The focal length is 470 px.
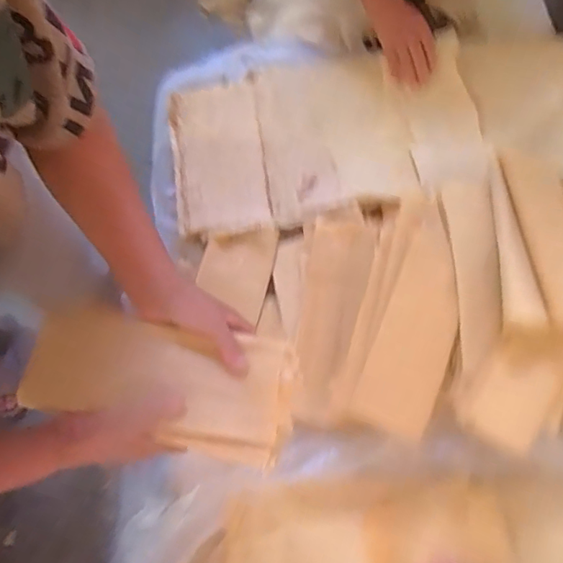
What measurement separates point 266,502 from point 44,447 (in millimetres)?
407

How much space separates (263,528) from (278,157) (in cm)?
60.9

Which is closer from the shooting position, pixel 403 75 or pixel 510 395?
pixel 510 395

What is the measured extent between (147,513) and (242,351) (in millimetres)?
398

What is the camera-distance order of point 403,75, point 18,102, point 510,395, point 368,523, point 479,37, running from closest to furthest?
point 18,102 → point 510,395 → point 368,523 → point 403,75 → point 479,37

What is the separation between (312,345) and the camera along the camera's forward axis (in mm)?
723

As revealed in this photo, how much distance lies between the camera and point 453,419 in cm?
63.4

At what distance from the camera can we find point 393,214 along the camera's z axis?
2.479 feet

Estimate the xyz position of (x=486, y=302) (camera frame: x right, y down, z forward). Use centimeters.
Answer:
(27.1, 2.8, 62.8)

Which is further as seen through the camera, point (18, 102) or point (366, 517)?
point (366, 517)

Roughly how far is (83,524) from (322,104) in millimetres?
1121

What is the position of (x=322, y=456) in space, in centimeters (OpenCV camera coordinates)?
(6.0, 25.7, 69.9)

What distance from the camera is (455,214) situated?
0.675 m

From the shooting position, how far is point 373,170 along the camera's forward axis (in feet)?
2.607

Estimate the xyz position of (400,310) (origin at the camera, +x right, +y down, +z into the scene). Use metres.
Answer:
(0.170, 0.042, 0.678)

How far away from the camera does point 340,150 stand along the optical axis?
81.9 centimetres

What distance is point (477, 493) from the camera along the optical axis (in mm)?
701

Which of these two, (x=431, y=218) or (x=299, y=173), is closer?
(x=431, y=218)

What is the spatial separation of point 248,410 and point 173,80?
64.6 centimetres

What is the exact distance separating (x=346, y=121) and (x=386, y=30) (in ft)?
0.580

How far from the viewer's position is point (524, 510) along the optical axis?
2.245ft

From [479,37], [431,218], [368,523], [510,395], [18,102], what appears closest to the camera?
[18,102]

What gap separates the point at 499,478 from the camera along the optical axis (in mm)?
696
